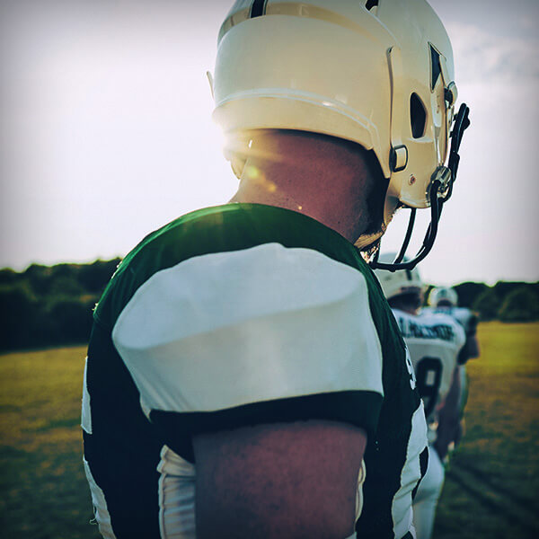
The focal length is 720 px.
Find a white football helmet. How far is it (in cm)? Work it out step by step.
Pixel: (398, 278)
Edge pixels: (375, 269), (421, 291)
Apparent size = sqrt((421 - 375)^2 + (291 - 269)^2) = 51 px
Actual size: about 20.0 cm
Depth = focal length * actual size / apparent size = 720 * 20.0 / 51 = 282.4 cm
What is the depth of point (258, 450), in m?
1.05
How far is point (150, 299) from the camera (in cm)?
108.5
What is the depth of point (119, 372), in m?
1.11
